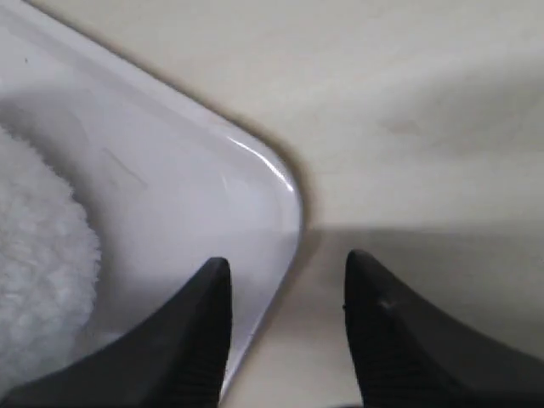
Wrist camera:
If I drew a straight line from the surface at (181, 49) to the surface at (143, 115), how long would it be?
Around 3.4cm, point to point.
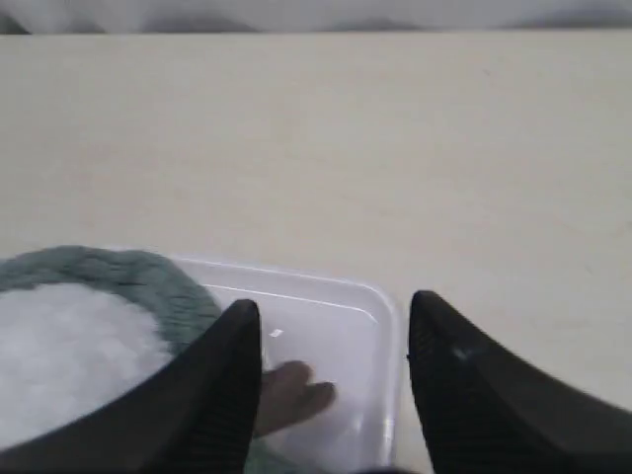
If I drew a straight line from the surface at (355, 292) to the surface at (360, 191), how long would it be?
Around 8.1cm, point to point.
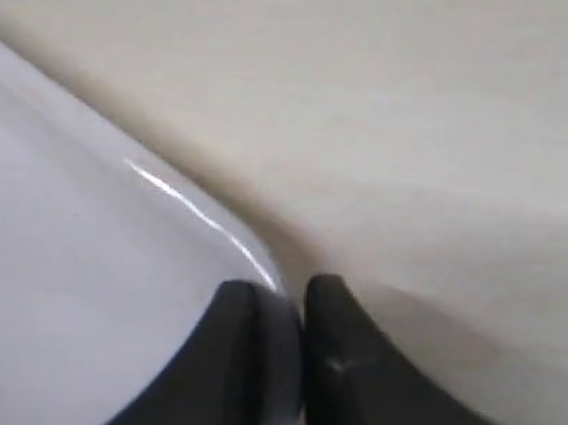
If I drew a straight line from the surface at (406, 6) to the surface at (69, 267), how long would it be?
Around 8.9cm, point to point.
